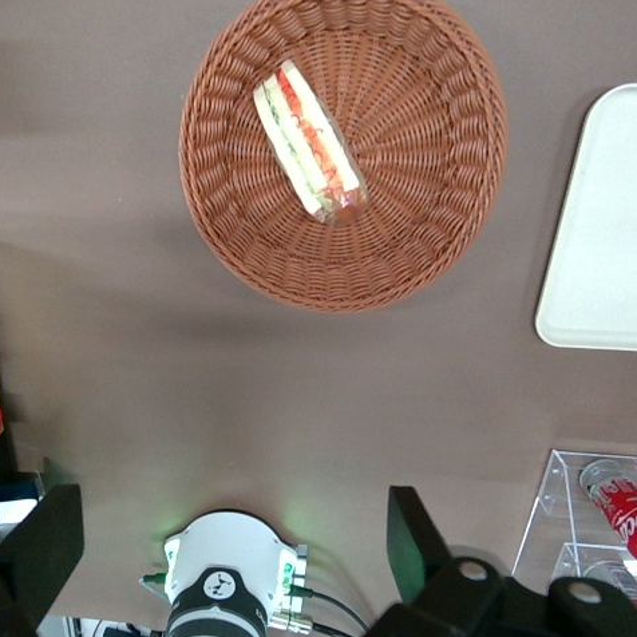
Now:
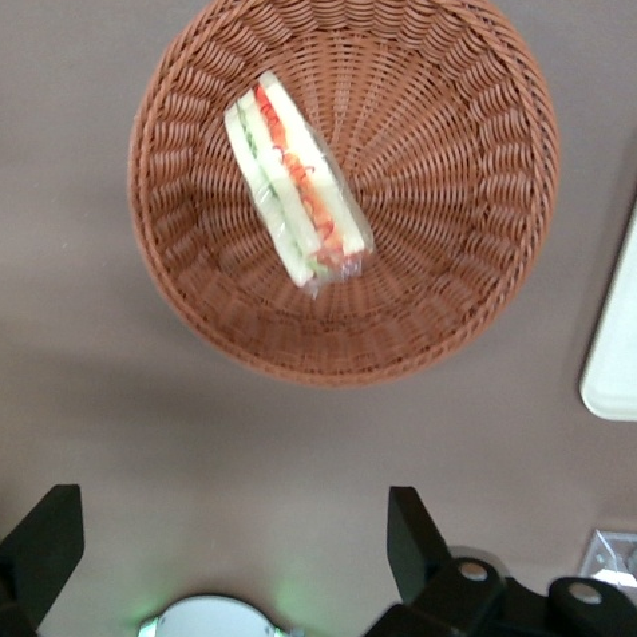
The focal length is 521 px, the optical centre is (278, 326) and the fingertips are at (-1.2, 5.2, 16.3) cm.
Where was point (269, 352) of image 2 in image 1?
[284, 283]
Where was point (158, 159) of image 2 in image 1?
[202, 127]
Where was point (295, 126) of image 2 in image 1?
[308, 99]
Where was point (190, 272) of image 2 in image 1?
[223, 218]
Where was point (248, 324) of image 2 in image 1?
[267, 261]
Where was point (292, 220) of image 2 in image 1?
[305, 167]
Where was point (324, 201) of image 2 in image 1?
[329, 153]
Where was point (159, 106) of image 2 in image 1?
[206, 85]
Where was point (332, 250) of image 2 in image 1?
[335, 188]
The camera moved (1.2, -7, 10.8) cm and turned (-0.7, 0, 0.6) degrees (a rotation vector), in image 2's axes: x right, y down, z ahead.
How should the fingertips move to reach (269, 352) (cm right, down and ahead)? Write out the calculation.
Match in image 1: (284, 283)
Lens distortion: small
Without the rotation = (284, 283) rotated by (0.7, 0, -0.6) degrees = (284, 277)
Shift in y = 277 − 352 = -75 px
Pixels from centre = 277 − 326 = -49 px
Depth = (focal length × move down − pixels from centre × move ahead) ÷ shift = (521 × (-7) − (-49) × 10.8) ÷ (-75) = (-3647 − (-529.2)) ÷ (-75) = -3117.8 ÷ (-75) = 41.6 cm
Right of the camera = (x − centre x) × depth ÷ focal length = (269 − 278) × 41.6 ÷ 521 = -0.7 cm
Down from the camera = (y − centre y) × depth ÷ focal length = (352 − 326) × 41.6 ÷ 521 = 2.1 cm
Offset = (right, down, depth) − fingertips = (-0.7, 2.1, 41.6) − (-1.2, 5.2, 16.3) = (0.5, -3.1, 25.3) cm
Between the fingers? no
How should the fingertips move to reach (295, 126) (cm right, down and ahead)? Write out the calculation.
Match in image 1: (308, 99)
Lens distortion: small
Without the rotation = (308, 99) rotated by (0.7, 0, -0.6) degrees = (306, 91)
Shift in y = 91 − 126 = -35 px
Pixels from centre = 91 − 326 = -235 px
Depth = (focal length × move down − pixels from centre × move ahead) ÷ shift = (521 × (-7) − (-235) × 10.8) ÷ (-35) = (-3647 − (-2538)) ÷ (-35) = -1109 ÷ (-35) = 31.7 cm
Right of the camera = (x − centre x) × depth ÷ focal length = (295 − 278) × 31.7 ÷ 521 = 1.0 cm
Down from the camera = (y − centre y) × depth ÷ focal length = (126 − 326) × 31.7 ÷ 521 = -12.2 cm
Offset = (right, down, depth) − fingertips = (1.0, -12.2, 31.7) − (-1.2, 5.2, 16.3) = (2.2, -17.4, 15.4) cm
Between the fingers? no
